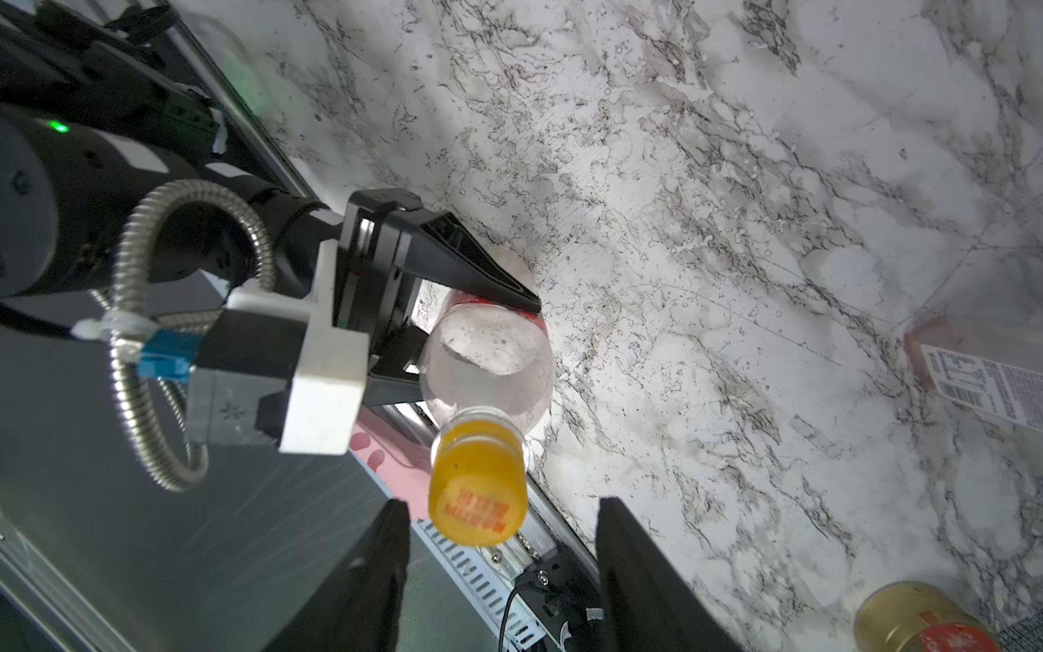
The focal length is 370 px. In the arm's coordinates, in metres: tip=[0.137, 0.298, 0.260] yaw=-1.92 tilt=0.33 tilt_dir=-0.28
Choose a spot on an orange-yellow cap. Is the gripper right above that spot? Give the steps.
Orange-yellow cap: at (479, 496)
Spot straight below the gripper: (510, 513)
Error right in the image ≈ -0.008 m
Error up in the image ≈ 0.005 m
Image right, in the arm's axes = (cos(yaw), sin(yaw)) = (cos(-1.92), sin(-1.92)) = (-0.342, -0.940)
Image up, in the arm's axes = (-sin(yaw), cos(yaw)) = (0.940, -0.342)
Move = error right × image right + error up × image up = -0.008 × (-0.342, -0.940) + 0.005 × (0.940, -0.342) = (0.007, 0.006) m
Goal = tip + move = (0.137, 0.298) + (0.007, 0.006) = (0.144, 0.304) m
Length of the move = √(0.007² + 0.006²) = 0.009 m
Lined up (within 0.02 m)? 0.009 < 0.02, so yes
